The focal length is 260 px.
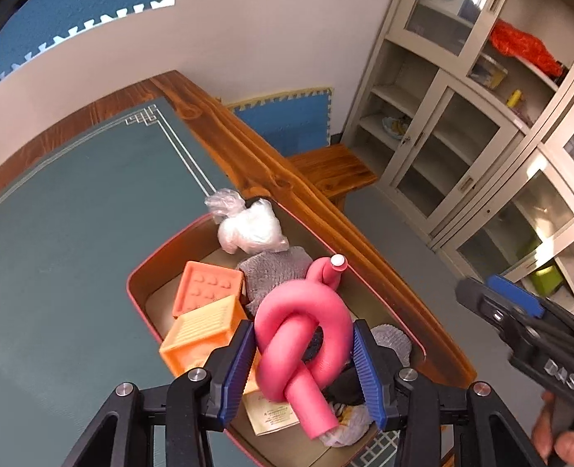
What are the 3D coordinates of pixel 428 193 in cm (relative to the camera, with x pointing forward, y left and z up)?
(142.1, -88.7, 27.3)

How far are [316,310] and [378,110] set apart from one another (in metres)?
1.71

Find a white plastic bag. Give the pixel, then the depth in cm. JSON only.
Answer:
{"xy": [249, 225], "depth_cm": 22.3}

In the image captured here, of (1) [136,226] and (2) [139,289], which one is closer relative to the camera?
(2) [139,289]

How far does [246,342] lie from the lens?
0.10 metres

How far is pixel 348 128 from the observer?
1.41 metres

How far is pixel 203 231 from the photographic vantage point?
0.25m

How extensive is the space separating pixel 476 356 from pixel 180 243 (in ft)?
4.86

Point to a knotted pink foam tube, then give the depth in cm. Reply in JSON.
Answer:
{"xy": [303, 333], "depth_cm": 10.4}

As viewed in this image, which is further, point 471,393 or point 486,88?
point 486,88

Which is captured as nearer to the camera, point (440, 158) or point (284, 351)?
point (284, 351)

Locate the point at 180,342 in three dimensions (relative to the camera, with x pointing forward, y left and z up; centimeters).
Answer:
(13.9, 6.8, -6.6)

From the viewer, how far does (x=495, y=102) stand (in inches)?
26.20

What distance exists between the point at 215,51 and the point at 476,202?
1252 millimetres

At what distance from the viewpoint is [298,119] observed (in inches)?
42.16

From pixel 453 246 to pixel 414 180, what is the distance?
1.605 feet

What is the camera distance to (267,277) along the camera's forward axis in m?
0.22

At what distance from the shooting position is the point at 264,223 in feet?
0.71

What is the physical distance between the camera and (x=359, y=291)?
23.9 cm
